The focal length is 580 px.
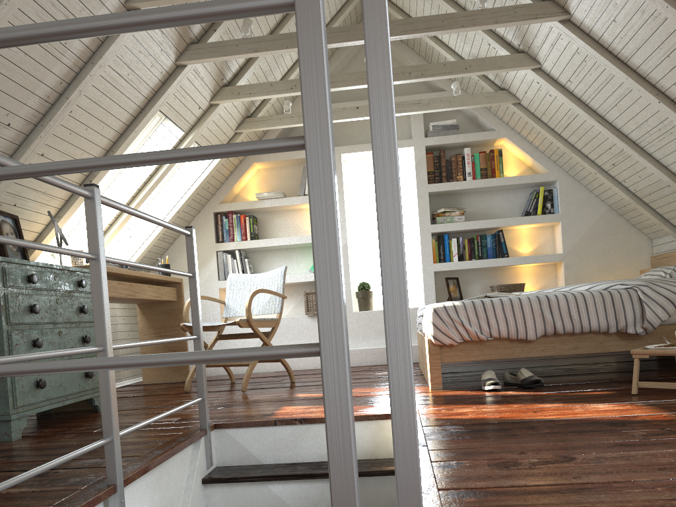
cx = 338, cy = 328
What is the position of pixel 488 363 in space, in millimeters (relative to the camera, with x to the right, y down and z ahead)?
(1101, 252, 4239)

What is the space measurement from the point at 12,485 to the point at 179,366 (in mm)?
3396

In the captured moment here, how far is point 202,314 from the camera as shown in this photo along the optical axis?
499 centimetres

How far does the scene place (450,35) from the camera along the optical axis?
409 centimetres

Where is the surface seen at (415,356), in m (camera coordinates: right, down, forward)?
(0.64, 0.23, 4.75)

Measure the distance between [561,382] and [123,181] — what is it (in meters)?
3.00

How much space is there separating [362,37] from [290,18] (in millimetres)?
936

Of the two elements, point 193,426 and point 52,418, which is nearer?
point 193,426

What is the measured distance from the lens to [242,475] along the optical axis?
230cm

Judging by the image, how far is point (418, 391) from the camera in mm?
2989

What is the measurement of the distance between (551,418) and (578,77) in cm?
235

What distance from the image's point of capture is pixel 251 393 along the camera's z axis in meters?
3.45

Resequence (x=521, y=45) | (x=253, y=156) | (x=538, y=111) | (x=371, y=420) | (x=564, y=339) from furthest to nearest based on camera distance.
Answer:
(x=253, y=156) → (x=538, y=111) → (x=521, y=45) → (x=564, y=339) → (x=371, y=420)

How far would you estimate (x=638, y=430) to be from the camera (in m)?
1.78

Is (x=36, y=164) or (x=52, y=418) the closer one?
(x=36, y=164)

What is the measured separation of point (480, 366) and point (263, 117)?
2.44 meters

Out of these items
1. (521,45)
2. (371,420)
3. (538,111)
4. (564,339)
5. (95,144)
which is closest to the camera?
(371,420)

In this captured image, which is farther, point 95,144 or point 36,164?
point 95,144

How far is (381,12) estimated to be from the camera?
28.8 inches

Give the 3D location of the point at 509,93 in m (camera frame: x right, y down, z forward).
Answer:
(1.24, -1.70, 4.19)

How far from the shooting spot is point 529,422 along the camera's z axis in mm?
2033

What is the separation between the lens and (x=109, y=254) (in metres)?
4.55

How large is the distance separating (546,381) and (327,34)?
7.13 ft
